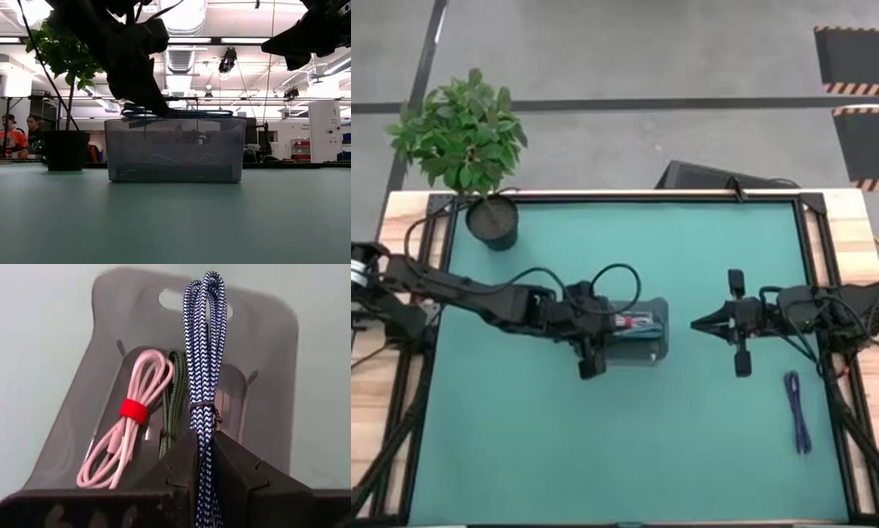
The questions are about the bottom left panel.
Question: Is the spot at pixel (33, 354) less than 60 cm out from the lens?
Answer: Yep

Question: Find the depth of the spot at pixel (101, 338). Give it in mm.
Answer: About 208 mm

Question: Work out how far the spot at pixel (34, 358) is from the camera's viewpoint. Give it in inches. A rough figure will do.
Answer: About 9 in

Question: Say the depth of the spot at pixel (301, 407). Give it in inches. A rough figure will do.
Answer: About 9 in

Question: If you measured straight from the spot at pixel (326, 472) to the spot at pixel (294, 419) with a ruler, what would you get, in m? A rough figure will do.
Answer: About 0.05 m

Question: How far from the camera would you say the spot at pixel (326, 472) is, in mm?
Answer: About 203 mm

